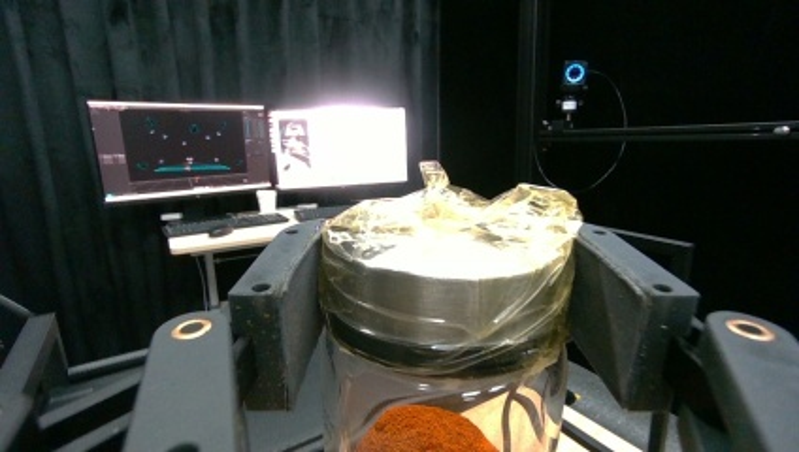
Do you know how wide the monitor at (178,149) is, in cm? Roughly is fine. Close to 37 cm.
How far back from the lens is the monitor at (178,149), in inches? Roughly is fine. I'd say 65 in.
